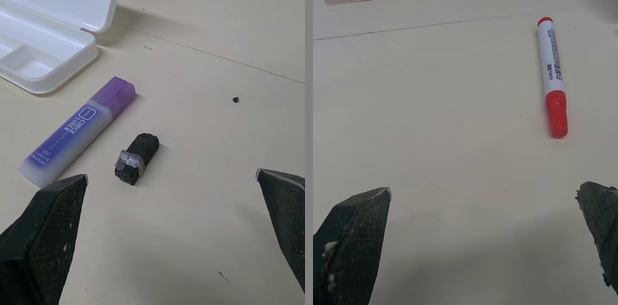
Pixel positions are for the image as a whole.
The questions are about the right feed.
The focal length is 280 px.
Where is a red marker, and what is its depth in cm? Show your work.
Position in the image: (553, 74)
Endpoints: (542, 79), (562, 76)
Size in pixels = sqrt((562 - 542)**2 + (79 - 76)**2) = 20 px
Real size ~ 1.3 cm
Depth = focal length * real size / size in pixels = 280 * 1.3 / 20 = 18.2 cm
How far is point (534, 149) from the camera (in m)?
0.170
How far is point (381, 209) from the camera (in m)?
0.094
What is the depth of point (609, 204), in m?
0.082
